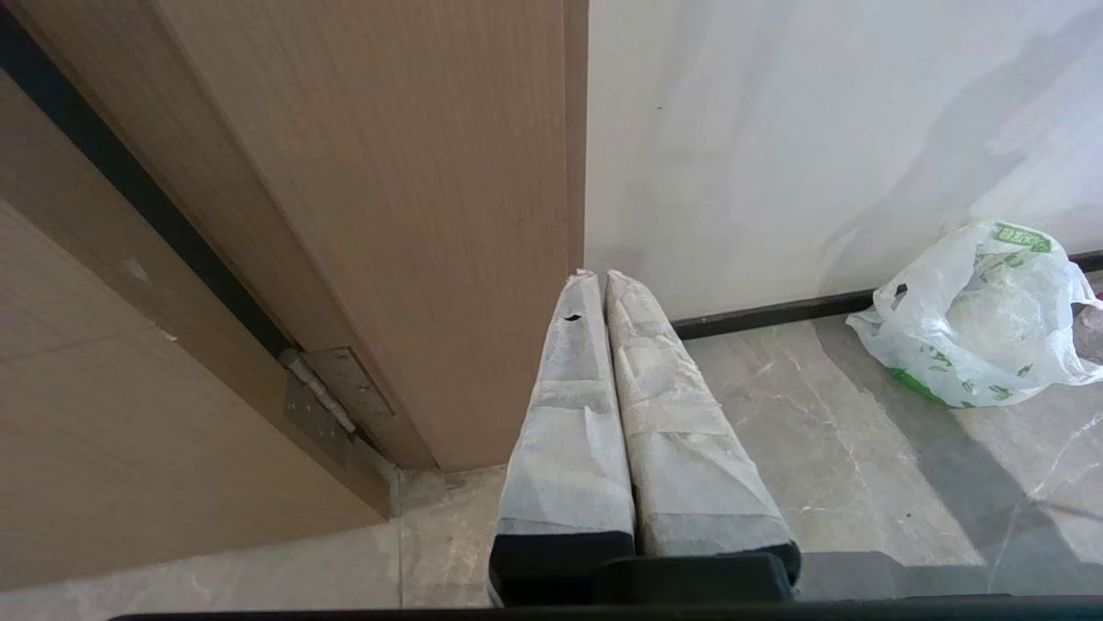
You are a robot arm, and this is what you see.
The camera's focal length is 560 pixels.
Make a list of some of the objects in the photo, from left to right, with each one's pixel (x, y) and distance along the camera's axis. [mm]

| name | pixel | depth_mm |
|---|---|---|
| brown wooden door | [141, 423] | 417 |
| metal door hinge | [336, 382] | 554 |
| white plastic bag | [983, 316] | 731 |

